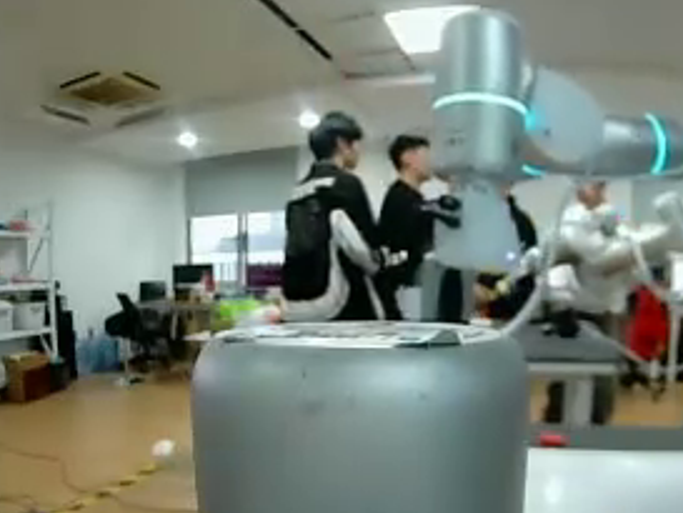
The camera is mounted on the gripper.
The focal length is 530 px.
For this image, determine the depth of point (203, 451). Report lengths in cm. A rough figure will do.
I'd say 7 centimeters.
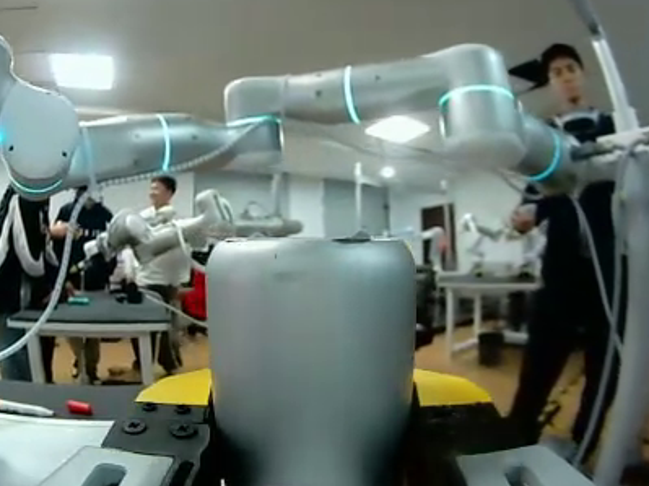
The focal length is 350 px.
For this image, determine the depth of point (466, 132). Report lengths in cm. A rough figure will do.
I'd say 44 centimeters.
